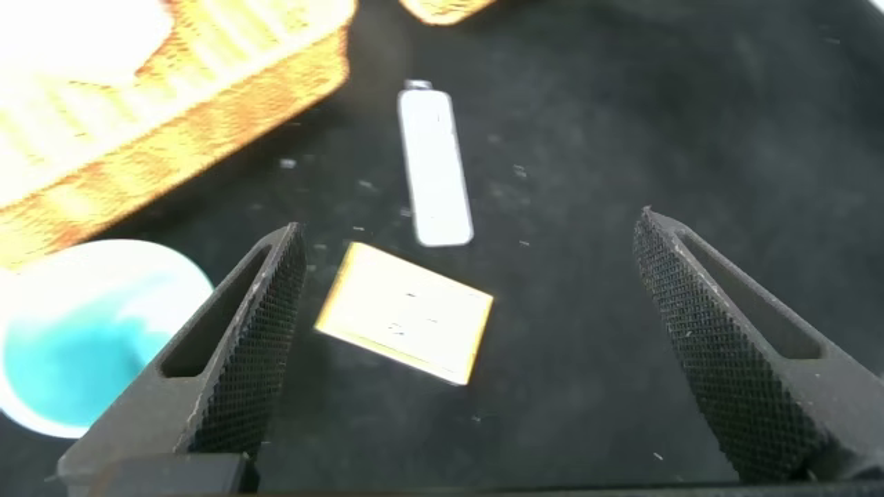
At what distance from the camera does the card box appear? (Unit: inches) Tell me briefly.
11 inches, roughly.
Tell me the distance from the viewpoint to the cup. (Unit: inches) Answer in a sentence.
It's 9 inches away.
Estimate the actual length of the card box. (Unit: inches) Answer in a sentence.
It comes to about 4 inches.
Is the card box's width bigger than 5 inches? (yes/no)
No
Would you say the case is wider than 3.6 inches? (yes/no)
No
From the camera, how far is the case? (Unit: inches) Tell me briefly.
Roughly 13 inches from the viewpoint.
